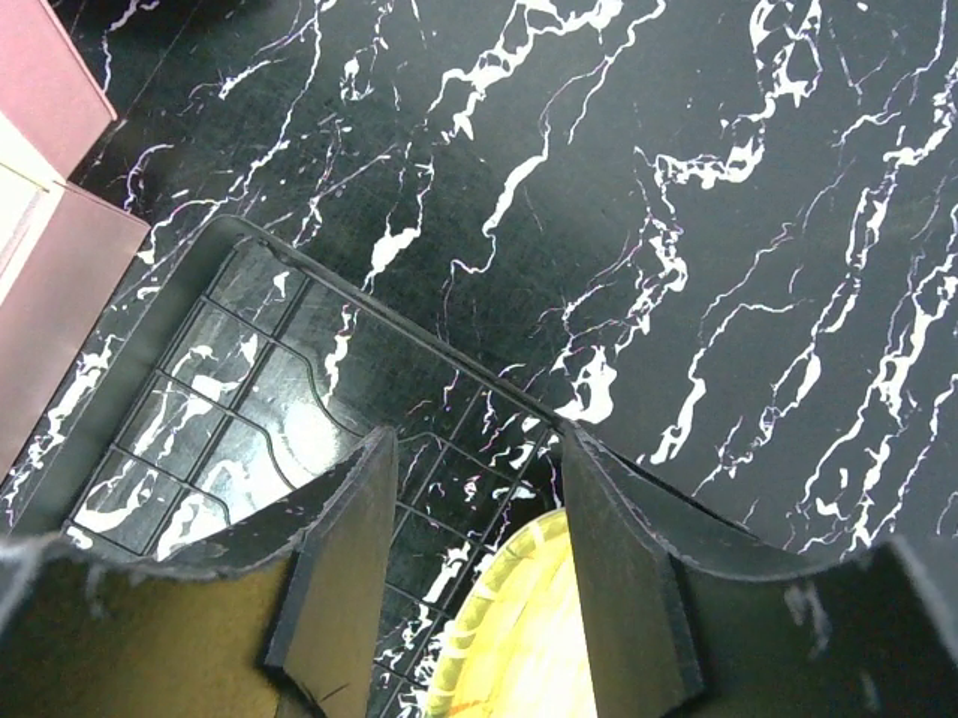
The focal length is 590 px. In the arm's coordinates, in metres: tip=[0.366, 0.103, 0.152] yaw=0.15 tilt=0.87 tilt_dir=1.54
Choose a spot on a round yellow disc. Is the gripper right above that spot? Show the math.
Round yellow disc: at (509, 628)
Spot straight below the gripper: (423, 399)
Gap right in the picture ≈ 0.034 m
Gap up in the picture ≈ -0.101 m
Picture right, in the arm's axes = (cos(yaw), sin(yaw)) = (cos(0.15), sin(0.15)) = (0.989, 0.149)
Picture up, in the arm's axes = (-sin(yaw), cos(yaw)) = (-0.149, 0.989)
Move = gap right × picture right + gap up × picture up = 0.034 × (0.989, 0.149) + (-0.101) × (-0.149, 0.989) = (0.049, -0.095) m
New position = tip + move = (0.366, 0.103) + (0.049, -0.095) = (0.415, 0.008) m
Length of the move = √(0.049² + (-0.095)²) = 0.107 m
Lined up (within 0.02 m)? 0.107 ≥ 0.02, so no
